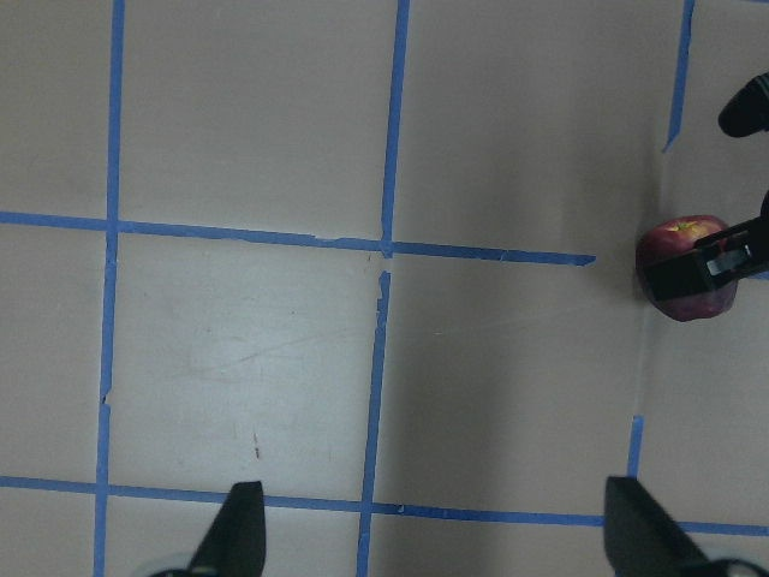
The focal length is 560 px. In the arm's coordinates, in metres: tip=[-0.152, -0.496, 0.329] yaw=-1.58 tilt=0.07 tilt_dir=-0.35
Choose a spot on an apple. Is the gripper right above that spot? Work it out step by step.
Apple: at (674, 237)
Spot straight below the gripper: (396, 339)
Gap right in the image ≈ 0.218 m
Gap up in the image ≈ 0.083 m
Image right, in the arm's axes = (cos(yaw), sin(yaw)) = (cos(-1.58), sin(-1.58)) = (-0.009, -1.000)
Image up, in the arm's axes = (-sin(yaw), cos(yaw)) = (1.000, -0.009)
Move = gap right · image right + gap up · image up = 0.218 · (-0.009, -1.000) + 0.083 · (1.000, -0.009) = (0.081, -0.219) m
New position = tip + move = (-0.152, -0.496) + (0.081, -0.219) = (-0.071, -0.715) m
Length of the move = √(0.081² + (-0.219)²) = 0.233 m
Lined up (within 0.02 m)? 0.233 ≥ 0.02, so no
